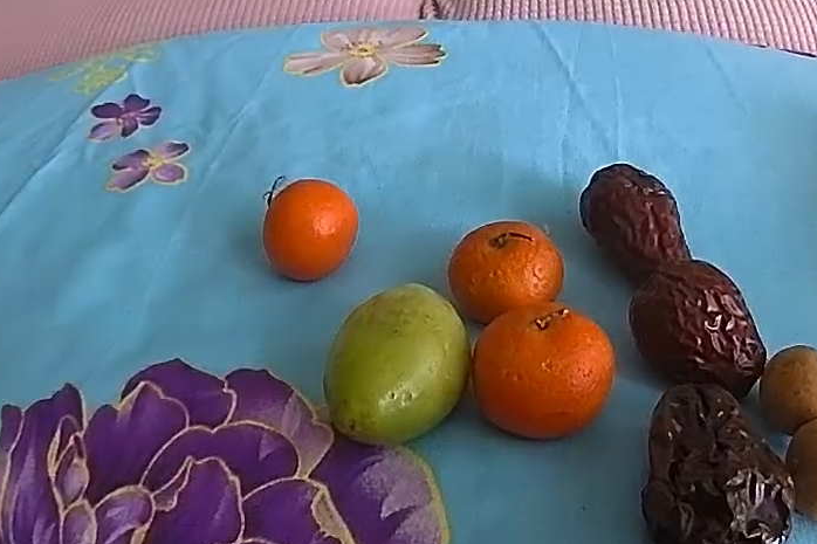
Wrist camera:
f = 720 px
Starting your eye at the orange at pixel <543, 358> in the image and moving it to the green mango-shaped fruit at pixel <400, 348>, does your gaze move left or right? Left.
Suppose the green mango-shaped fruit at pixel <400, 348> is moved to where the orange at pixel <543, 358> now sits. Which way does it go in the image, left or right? Right.
